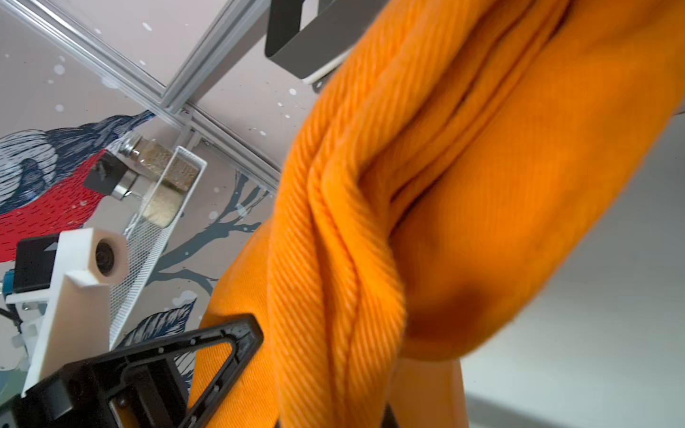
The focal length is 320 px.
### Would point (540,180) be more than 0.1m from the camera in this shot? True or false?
False

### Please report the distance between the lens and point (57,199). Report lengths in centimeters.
~50cm

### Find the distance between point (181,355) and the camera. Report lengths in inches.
~7in

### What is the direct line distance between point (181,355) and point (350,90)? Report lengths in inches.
~7in

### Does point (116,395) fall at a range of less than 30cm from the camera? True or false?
True

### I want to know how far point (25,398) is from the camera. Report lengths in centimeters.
~15cm

